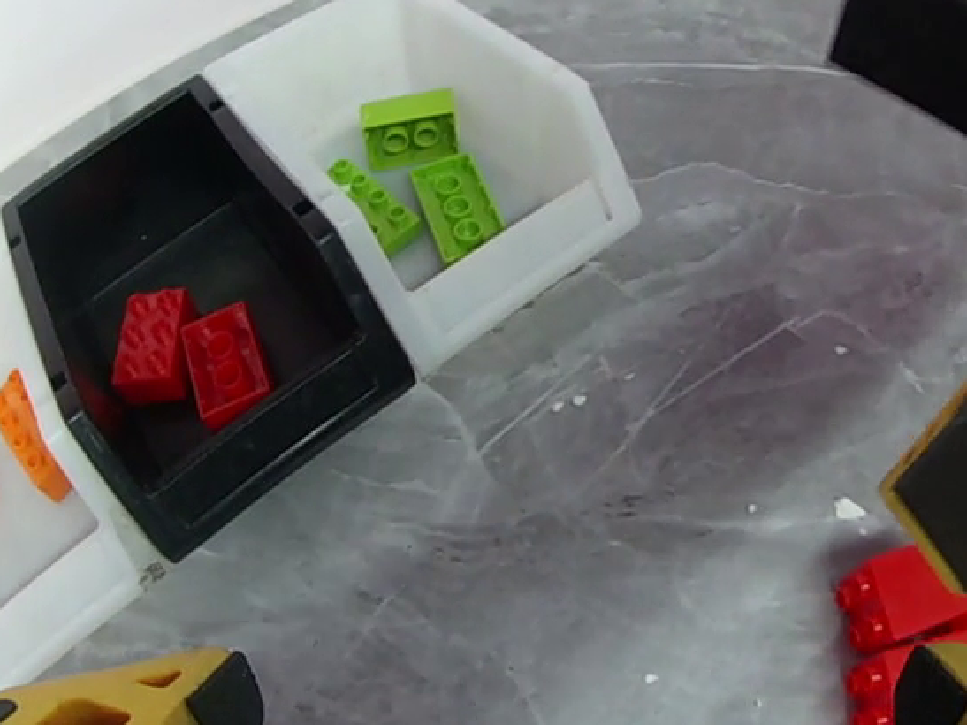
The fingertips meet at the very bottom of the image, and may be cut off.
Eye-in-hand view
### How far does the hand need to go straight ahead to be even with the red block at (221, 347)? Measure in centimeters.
Roughly 19.4 cm ahead of the tips.

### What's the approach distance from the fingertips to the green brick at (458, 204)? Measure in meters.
Looks like 0.277 m.

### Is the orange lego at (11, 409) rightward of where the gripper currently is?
No

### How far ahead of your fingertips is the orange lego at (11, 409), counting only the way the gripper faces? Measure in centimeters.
The orange lego at (11, 409) is 16.0 cm ahead.

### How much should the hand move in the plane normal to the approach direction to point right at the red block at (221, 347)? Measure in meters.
The sideways and vertical offset from the gripper's axis to the red block at (221, 347) is 0.154 m to the left and 0.053 m down.

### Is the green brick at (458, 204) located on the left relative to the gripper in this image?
Yes

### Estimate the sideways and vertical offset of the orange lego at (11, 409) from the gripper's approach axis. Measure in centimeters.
Shift 26.7 cm to the left and 6.8 cm down.

